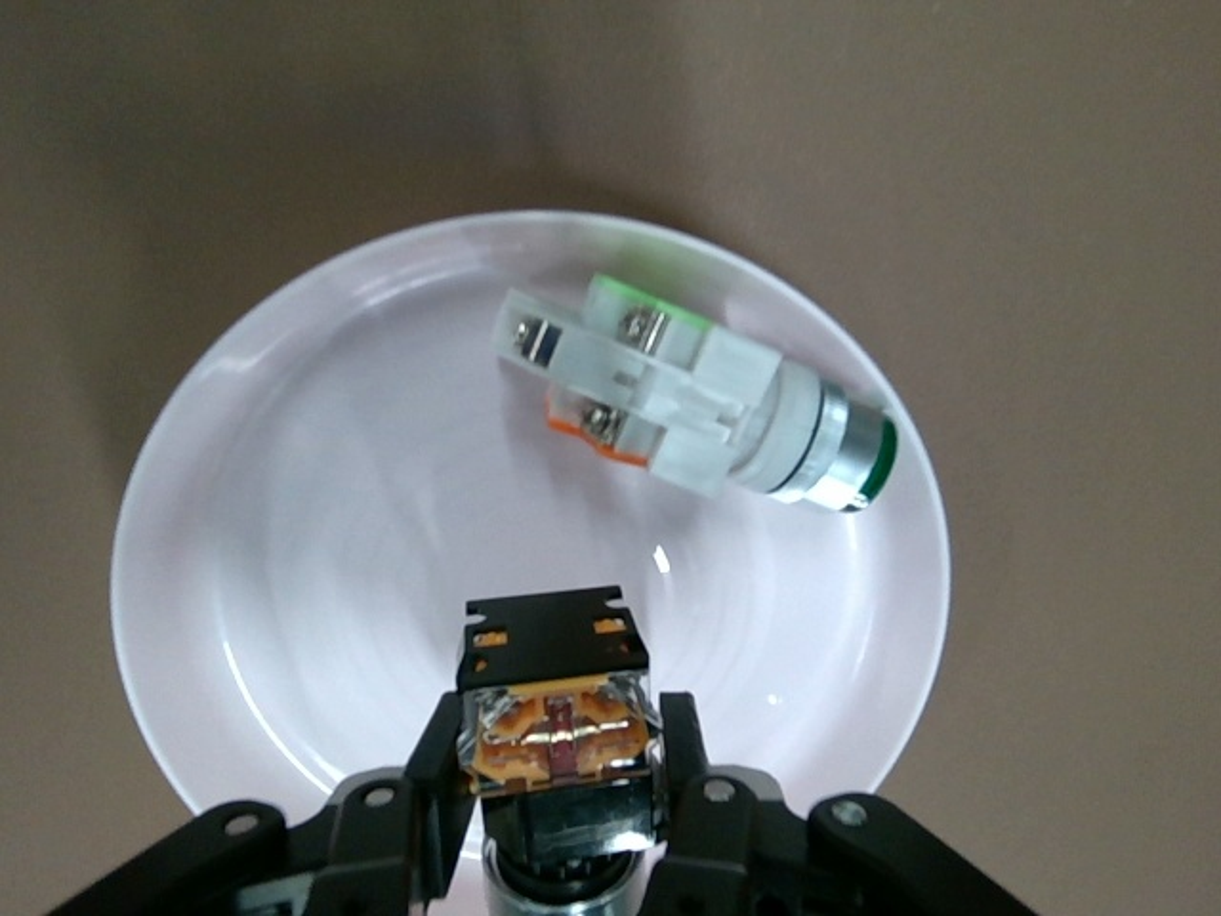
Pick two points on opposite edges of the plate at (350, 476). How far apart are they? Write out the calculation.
Real size ≈ 17.3 cm
Edges: (118, 523), (940, 505)
Apparent size = √((940 − 118)² + (523 − 505)²) = 822 px
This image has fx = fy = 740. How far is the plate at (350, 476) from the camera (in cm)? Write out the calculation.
Depth = focal length × real size / apparent size = 740 × 17.3 / 822 = 15.6 cm
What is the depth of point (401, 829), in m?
0.11
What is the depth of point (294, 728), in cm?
18.2
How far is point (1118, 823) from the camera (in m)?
0.22
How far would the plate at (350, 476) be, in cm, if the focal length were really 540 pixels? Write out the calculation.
Depth = focal length × real size / apparent size = 540 × 17.3 / 822 = 11.4 cm
